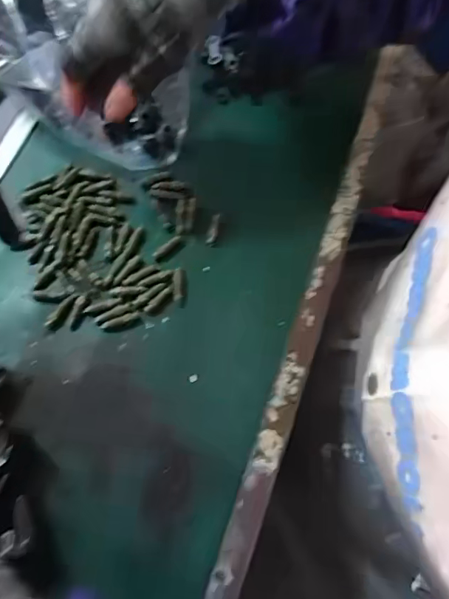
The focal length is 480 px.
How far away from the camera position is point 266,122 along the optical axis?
441 millimetres

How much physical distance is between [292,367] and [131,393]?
11.9 centimetres

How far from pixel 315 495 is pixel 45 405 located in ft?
0.822

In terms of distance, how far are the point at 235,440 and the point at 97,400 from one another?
102 millimetres

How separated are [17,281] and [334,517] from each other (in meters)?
0.335

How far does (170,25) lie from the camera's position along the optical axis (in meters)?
0.275

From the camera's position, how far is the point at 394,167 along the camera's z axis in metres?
0.713

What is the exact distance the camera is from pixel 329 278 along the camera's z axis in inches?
15.25

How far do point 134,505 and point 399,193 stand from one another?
0.610 m

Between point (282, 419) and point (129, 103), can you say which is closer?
point (129, 103)

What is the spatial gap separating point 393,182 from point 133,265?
19.76 inches

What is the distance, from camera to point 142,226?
0.388m

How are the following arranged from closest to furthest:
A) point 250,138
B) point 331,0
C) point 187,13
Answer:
point 187,13 < point 331,0 < point 250,138

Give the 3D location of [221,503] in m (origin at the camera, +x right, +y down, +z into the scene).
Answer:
(-0.005, 0.135, 0.329)

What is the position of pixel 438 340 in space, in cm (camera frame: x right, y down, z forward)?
(10.7, 2.0, 26.2)

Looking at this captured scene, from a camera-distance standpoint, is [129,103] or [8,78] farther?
[8,78]

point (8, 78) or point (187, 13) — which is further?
point (8, 78)

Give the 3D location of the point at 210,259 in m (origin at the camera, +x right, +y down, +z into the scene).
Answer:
(-0.014, -0.033, 0.386)

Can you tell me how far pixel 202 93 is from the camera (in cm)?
43.1

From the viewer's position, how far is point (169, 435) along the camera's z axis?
342 mm

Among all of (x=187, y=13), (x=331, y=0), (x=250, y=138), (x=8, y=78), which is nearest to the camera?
(x=187, y=13)

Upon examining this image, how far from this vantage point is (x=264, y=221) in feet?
1.314

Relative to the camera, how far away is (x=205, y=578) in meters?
0.313
